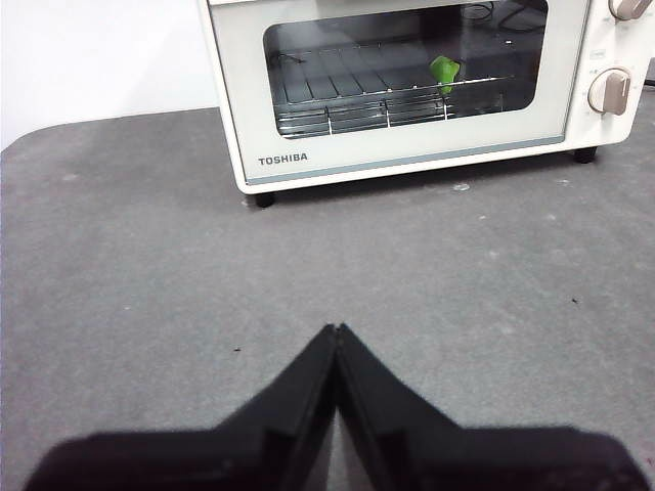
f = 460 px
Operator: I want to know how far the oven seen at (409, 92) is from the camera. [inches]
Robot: around 15.6 in
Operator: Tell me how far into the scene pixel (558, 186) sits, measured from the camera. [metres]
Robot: around 0.428 m
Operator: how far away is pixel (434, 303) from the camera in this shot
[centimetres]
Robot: around 31.2 cm
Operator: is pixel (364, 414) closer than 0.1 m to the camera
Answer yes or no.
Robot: yes
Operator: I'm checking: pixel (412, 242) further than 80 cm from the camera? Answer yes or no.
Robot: no
